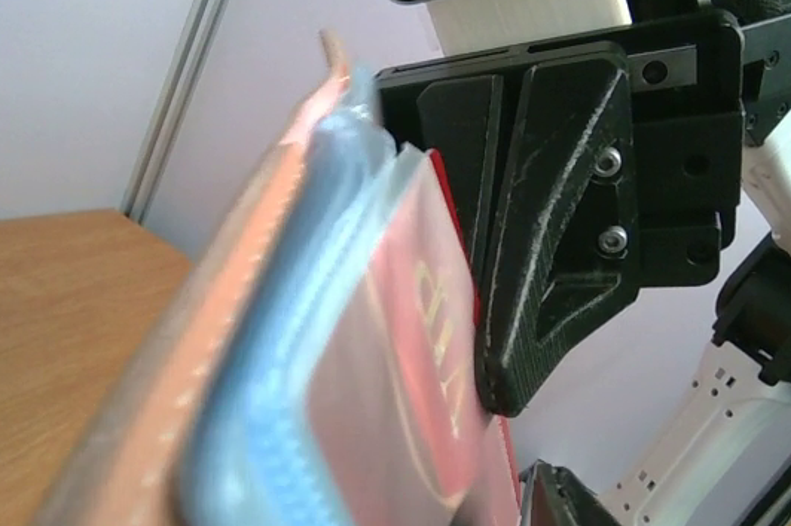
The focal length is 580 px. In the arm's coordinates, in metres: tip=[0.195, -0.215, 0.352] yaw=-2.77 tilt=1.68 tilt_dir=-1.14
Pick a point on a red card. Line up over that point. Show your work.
Red card: at (420, 372)
Spot straight below the gripper: (449, 497)
Gap right in the image: about -0.018 m
Gap up in the image: about -0.015 m, after correcting for the viewing angle (in raw pixels, the point is above the landing spot)
Image right, in the arm's axes = (cos(yaw), sin(yaw)) = (cos(-2.77), sin(-2.77)) = (-0.932, -0.363)
Image up, in the arm's axes = (-sin(yaw), cos(yaw)) = (0.363, -0.932)
Move = gap right * image right + gap up * image up = -0.018 * (-0.932, -0.363) + (-0.015) * (0.363, -0.932) = (0.011, 0.021) m
Goal = tip + move = (0.195, -0.215) + (0.011, 0.021) = (0.206, -0.194) m
Length of the move = sqrt(0.011^2 + 0.021^2) = 0.024 m
Already lined up (within 0.02 m)? 0.024 >= 0.02, so no
